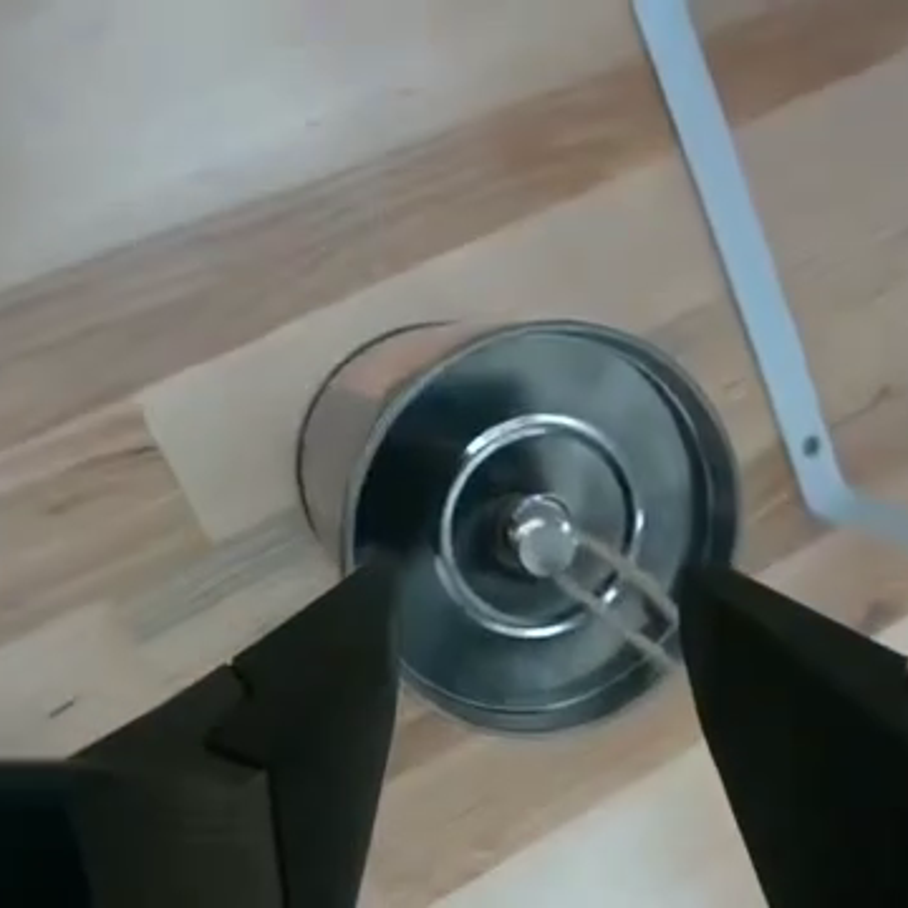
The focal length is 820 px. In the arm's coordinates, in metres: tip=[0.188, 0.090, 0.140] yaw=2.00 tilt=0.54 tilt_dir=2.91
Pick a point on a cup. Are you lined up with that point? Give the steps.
Cup: pixel (528, 515)
Where the gripper would land: (460, 584)
Error right in the image ~ 0.010 m
Error up in the image ~ 0.012 m
Image right, in the arm's axes = (cos(yaw), sin(yaw)) = (cos(2.00), sin(2.00)) = (-0.416, 0.909)
Image up, in the arm's axes = (-sin(yaw), cos(yaw)) = (-0.909, -0.416)
Move = error right * image right + error up * image up = 0.010 * (-0.416, 0.909) + 0.012 * (-0.909, -0.416) = (-0.015, 0.004) m
Goal = tip + move = (0.188, 0.090) + (-0.015, 0.004) = (0.173, 0.094) m
Length of the move = sqrt((-0.015)**2 + 0.004**2) = 0.016 m
Lined up (within 0.02 m)? 0.016 < 0.02, so yes
